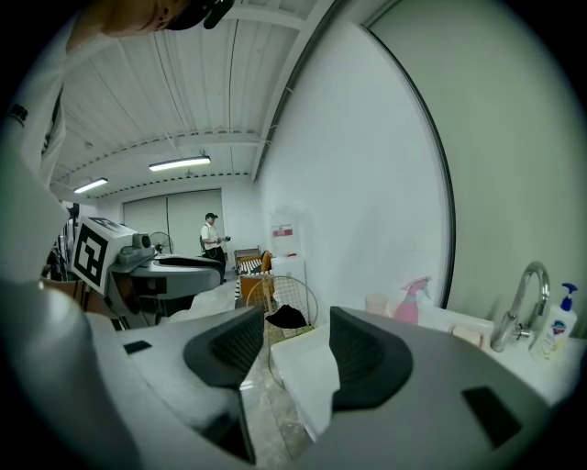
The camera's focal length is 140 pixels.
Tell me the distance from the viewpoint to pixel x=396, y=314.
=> ~34.3 centimeters.
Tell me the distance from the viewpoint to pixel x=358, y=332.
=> ~6.1 centimeters.
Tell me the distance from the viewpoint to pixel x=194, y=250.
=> ~340.5 centimeters.
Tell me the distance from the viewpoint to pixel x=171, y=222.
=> ~308.3 centimeters.
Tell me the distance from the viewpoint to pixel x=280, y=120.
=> ~162.8 centimeters.
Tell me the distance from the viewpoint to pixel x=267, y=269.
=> ~255.2 centimeters.
